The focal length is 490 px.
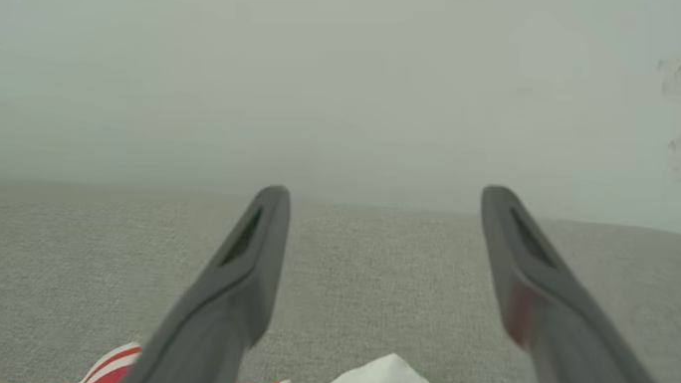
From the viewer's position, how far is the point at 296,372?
28.2 cm

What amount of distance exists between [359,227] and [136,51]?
37.9cm

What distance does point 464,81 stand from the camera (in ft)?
1.841

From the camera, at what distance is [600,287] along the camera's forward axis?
1.164ft

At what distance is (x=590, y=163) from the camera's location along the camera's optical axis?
587 mm

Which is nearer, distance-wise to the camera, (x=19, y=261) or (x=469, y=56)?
(x=19, y=261)

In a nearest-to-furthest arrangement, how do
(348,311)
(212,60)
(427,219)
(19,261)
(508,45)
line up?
(348,311), (19,261), (427,219), (508,45), (212,60)

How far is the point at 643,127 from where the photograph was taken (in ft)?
1.819

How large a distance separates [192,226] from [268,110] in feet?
0.779

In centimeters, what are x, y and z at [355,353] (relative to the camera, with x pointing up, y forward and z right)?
(-9.7, 29.3, 1.0)

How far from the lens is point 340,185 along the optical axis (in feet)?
2.134

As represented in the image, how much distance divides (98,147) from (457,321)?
56.1 centimetres

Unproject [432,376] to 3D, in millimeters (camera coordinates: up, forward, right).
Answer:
(-107, 281, 54)

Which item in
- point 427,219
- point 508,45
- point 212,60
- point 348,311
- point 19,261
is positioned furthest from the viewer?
point 212,60

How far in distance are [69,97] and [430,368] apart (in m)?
0.588

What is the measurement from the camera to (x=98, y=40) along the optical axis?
60.4cm

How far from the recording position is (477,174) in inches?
24.23

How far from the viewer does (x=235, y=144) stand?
64.5 cm

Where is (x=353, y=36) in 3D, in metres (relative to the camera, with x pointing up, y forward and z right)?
(0.180, 0.555, 0.016)

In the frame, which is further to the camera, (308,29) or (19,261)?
(308,29)

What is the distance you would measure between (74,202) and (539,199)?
0.526 metres

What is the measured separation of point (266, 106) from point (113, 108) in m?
0.204

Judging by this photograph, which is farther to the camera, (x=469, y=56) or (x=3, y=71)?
(x=3, y=71)
